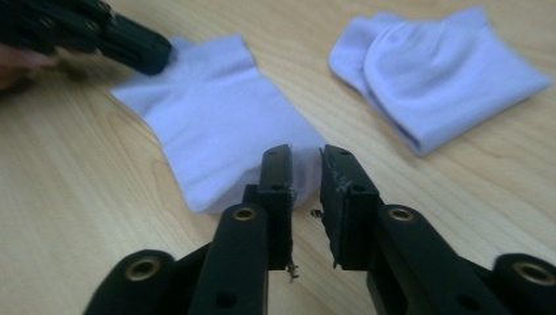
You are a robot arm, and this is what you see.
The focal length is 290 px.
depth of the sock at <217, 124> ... 17.8 centimetres
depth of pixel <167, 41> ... 19.9 centimetres
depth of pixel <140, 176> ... 17.2 centimetres
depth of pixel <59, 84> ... 22.2 centimetres
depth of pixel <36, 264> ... 15.3 centimetres
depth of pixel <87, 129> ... 19.6 centimetres
